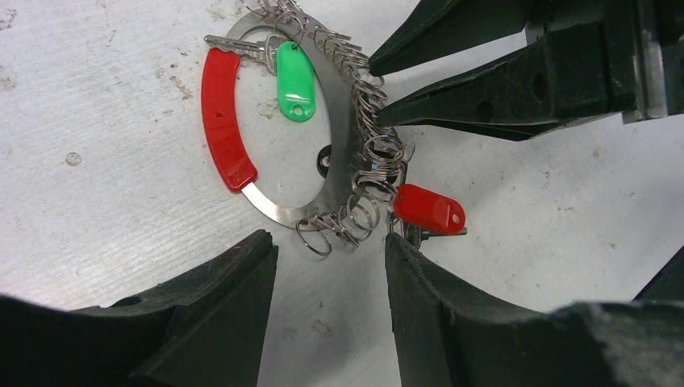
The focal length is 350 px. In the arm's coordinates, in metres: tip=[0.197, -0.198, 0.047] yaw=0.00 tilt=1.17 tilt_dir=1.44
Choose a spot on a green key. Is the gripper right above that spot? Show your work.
Green key: at (293, 64)
Going straight down, the gripper lands at: (308, 248)
Gap right in the image ~ -0.015 m
Gap up in the image ~ 0.105 m
Image right, in the arm's axes = (cos(yaw), sin(yaw)) = (cos(0.00), sin(0.00)) = (1.000, 0.000)
Image up, in the arm's axes = (-sin(yaw), cos(yaw)) = (0.000, 1.000)
Move = gap right * image right + gap up * image up = -0.015 * (1.000, 0.000) + 0.105 * (0.000, 1.000) = (-0.015, 0.105) m
Goal = tip + move = (0.197, -0.198) + (-0.015, 0.105) = (0.182, -0.093) m
Distance to move = sqrt((-0.015)**2 + 0.105**2) = 0.106 m
Lined up (within 0.02 m)? 0.106 >= 0.02, so no
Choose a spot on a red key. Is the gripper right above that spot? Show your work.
Red key: at (423, 209)
Going straight down, the gripper lands at: (308, 248)
Gap right in the image ~ 0.065 m
Gap up in the image ~ 0.025 m
Image right, in the arm's axes = (cos(yaw), sin(yaw)) = (cos(0.00), sin(0.00)) = (1.000, 0.000)
Image up, in the arm's axes = (-sin(yaw), cos(yaw)) = (0.000, 1.000)
Move = gap right * image right + gap up * image up = 0.065 * (1.000, 0.000) + 0.025 * (0.000, 1.000) = (0.065, 0.025) m
Goal = tip + move = (0.197, -0.198) + (0.065, 0.025) = (0.262, -0.173) m
Distance to move = sqrt(0.065**2 + 0.025**2) = 0.070 m
Lined up (within 0.02 m)? 0.070 >= 0.02, so no
